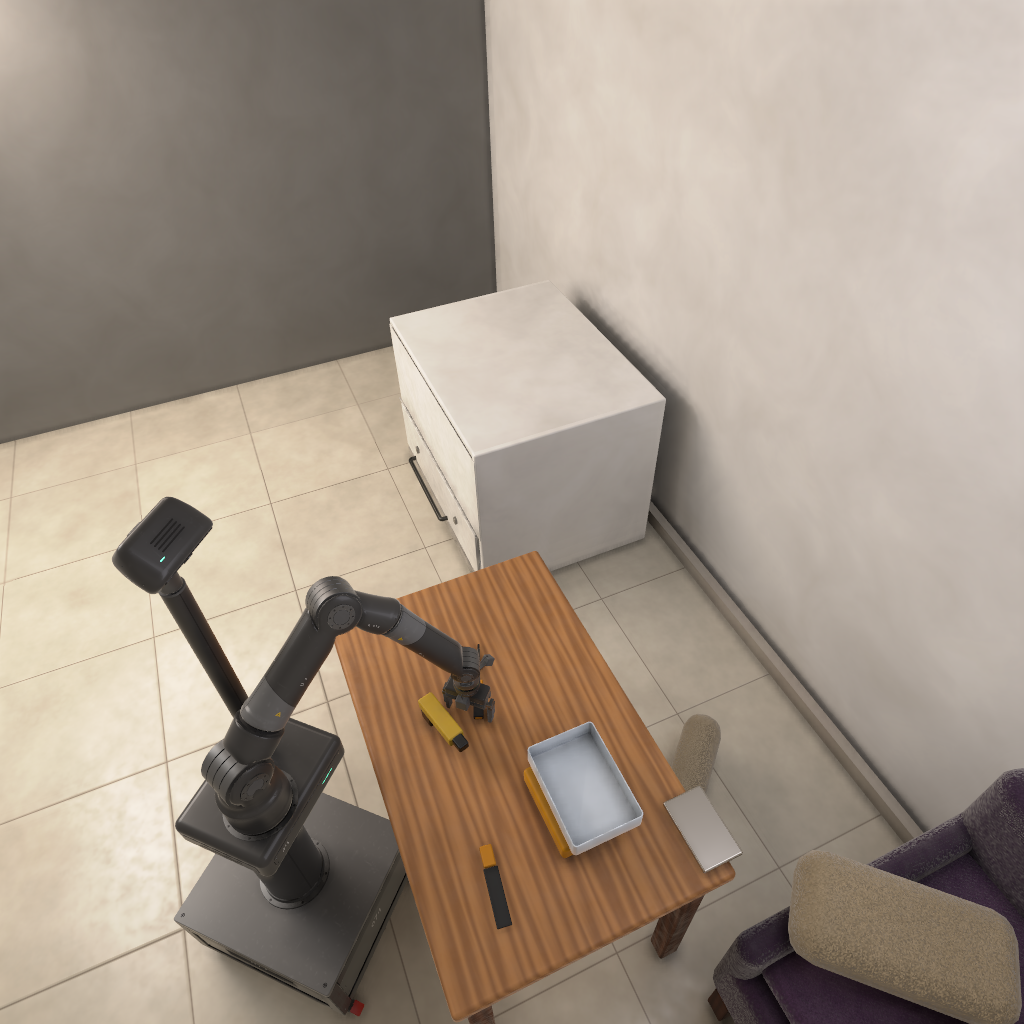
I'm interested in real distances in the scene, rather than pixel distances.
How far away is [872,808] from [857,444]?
4.190ft

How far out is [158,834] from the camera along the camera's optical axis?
2472 mm

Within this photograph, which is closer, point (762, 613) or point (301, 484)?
point (762, 613)

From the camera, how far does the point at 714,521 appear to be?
9.846ft

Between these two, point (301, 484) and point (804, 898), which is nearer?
point (804, 898)

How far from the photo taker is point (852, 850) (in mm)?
2381

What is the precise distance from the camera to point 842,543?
7.597ft

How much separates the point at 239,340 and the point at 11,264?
109.2 centimetres

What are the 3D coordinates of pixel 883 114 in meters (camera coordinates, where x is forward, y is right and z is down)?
(1.724, 0.882, -0.944)

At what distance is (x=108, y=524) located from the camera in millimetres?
3517

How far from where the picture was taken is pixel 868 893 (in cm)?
160.9

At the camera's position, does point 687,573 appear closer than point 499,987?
No

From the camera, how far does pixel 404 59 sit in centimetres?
353.9

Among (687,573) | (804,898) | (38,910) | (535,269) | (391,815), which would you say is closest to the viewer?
(804,898)

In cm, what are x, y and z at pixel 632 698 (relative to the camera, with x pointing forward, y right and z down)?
(279.0, 46.3, 71.7)

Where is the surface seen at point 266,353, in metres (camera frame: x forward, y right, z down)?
(4.252, -1.438, -0.929)

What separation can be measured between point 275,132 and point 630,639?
2925 mm

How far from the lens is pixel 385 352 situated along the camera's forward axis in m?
4.51

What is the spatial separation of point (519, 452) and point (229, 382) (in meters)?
2.40

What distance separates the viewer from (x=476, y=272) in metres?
4.46

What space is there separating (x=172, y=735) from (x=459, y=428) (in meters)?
1.58

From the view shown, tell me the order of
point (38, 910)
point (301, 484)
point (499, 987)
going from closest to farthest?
point (499, 987) → point (38, 910) → point (301, 484)

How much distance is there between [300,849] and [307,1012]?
602 millimetres
